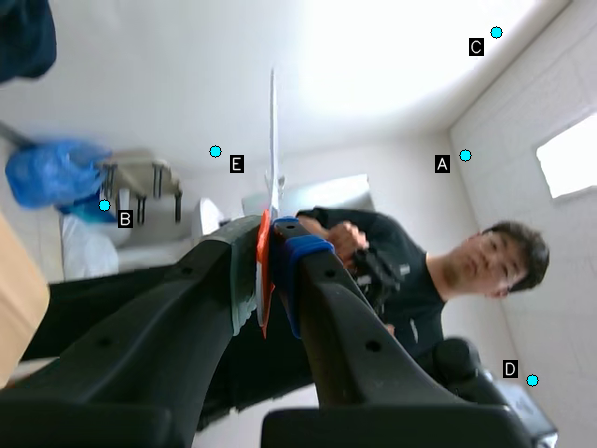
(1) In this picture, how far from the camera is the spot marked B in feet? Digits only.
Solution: 6.1
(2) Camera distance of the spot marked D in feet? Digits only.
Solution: 6.6
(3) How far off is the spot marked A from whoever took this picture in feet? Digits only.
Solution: 7.2
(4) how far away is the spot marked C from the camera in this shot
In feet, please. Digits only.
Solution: 4.8
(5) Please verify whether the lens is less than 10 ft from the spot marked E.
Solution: yes
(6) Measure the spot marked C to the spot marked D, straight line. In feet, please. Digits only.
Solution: 6.0
